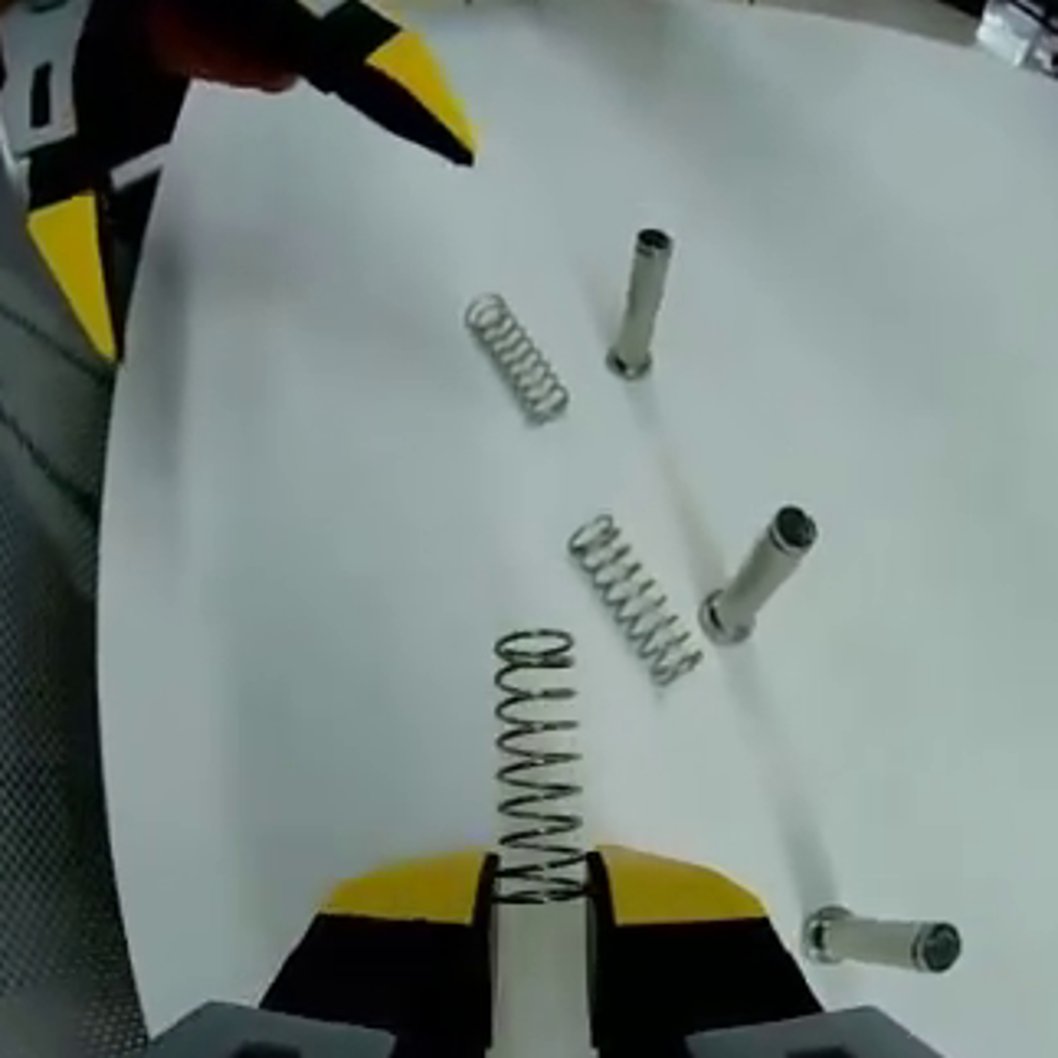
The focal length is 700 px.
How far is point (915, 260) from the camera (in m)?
0.287
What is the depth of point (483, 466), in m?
0.223
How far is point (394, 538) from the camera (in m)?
0.210
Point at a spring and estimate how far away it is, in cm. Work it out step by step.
Position in the image: (627, 587)
Endpoints: (584, 525), (682, 673)
Apparent size = √((682 − 584)² + (673 − 525)²) = 178 px
Physical size ≈ 5.3 cm
Depth = focal length × physical size / apparent size = 700 × 5.3 / 178 = 20.8 cm
